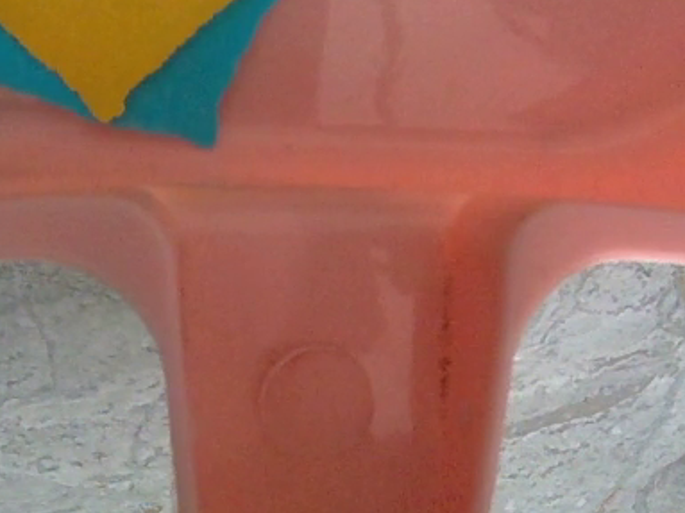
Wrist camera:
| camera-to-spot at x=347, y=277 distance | 53 mm. |
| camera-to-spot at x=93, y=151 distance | 78 mm. |
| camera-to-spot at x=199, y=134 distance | 81 mm. |
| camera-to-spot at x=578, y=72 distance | 86 mm. |
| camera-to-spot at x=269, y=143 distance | 81 mm. |
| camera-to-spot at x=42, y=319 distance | 109 mm. |
